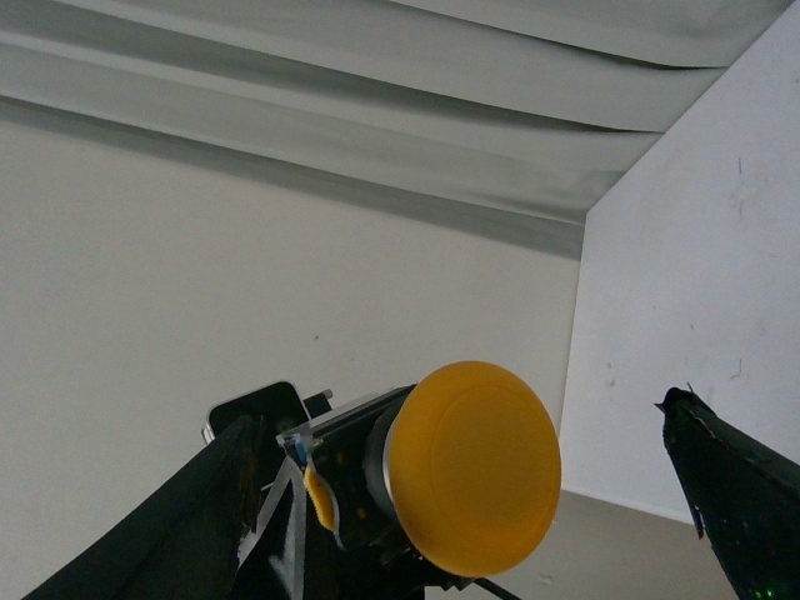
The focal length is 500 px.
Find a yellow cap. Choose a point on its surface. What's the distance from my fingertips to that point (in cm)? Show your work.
Where the fingertips would meet: at (440, 418), depth ~ 10.0 cm
Yellow cap: at (473, 446), depth ~ 8.4 cm
Forward = object depth - fingertip depth = 8.4 - 10.0 = -1.6 cm
Right of the fingertips ~ 0.4 cm
Down from the fingertips ~ 0.1 cm
Total distance = sqrt(forward**2 + right**2 + down**2) = sqrt((-1.6)**2 + 0.4**2 + 0.1**2) = 1.7 cm
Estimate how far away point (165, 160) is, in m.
0.856
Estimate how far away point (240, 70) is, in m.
0.632
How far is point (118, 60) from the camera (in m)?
0.651
